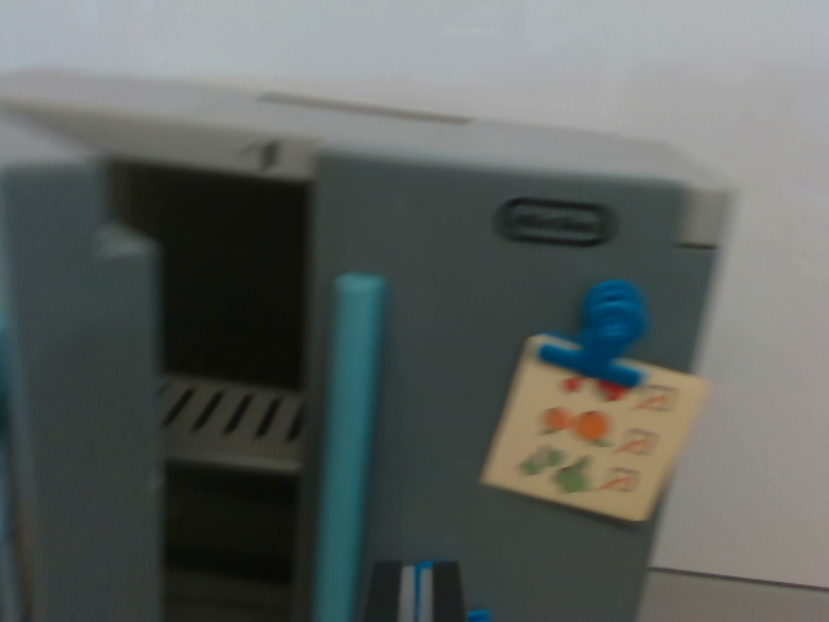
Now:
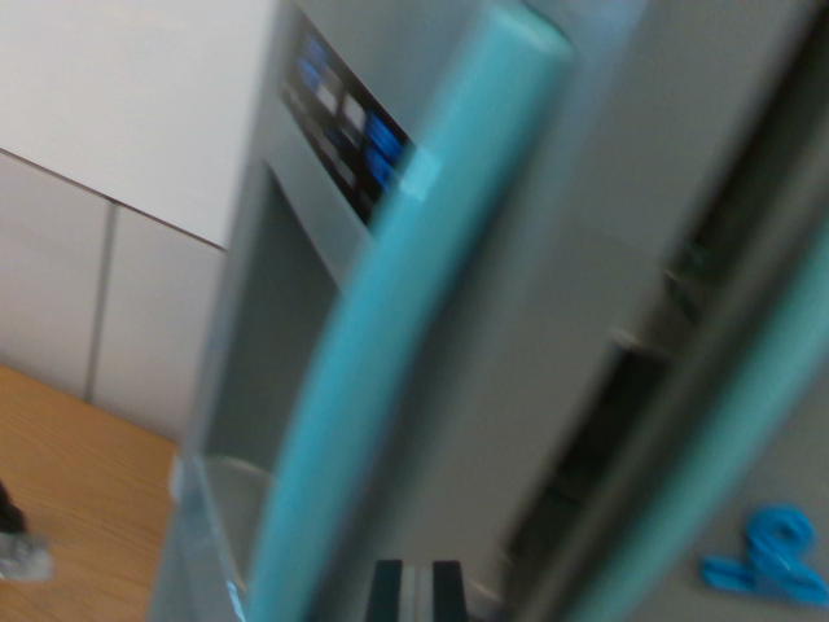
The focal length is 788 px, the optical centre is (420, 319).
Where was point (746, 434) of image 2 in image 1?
[342, 518]
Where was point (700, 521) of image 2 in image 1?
[348, 597]
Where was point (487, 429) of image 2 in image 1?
[69, 580]
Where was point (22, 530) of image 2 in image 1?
out of view
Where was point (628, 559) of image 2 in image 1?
out of view
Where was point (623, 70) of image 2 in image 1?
[21, 329]
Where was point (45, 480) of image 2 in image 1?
out of view
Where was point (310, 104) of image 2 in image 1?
out of view
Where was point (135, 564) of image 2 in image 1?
out of view
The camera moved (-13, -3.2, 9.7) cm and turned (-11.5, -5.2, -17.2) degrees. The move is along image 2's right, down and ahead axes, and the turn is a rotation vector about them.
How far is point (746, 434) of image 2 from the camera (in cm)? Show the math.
Same point in image 1: (342, 518)
Lens distortion: small
Corrected for the turn = (342, 518) rotated by (11.5, 5.2, 17.2) degrees = (384, 337)
Shift in x = 384 - 746 = -362 px
Pixels from centre = 384 - 420 = -36 px
Depth = (focal length * move right - pixels from centre * move ahead) / shift = (788 * (-13) - (-36) * 9.7) / (-362) = (-10244 - (-349.2)) / (-362) = -9894.8 / (-362) = 27.3 cm
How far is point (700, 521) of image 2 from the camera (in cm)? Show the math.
Same point in image 1: (348, 597)
Lens distortion: small
Corrected for the turn = (348, 597) rotated by (11.5, 5.2, 17.2) degrees = (369, 408)
Shift in x = 369 - 700 = -331 px
Pixels from centre = 369 - 420 = -51 px
Depth = (focal length * move right - pixels from centre * move ahead) / shift = (788 * (-13) - (-51) * 9.7) / (-331) = (-10244 - (-494.7)) / (-331) = -9749.3 / (-331) = 29.5 cm
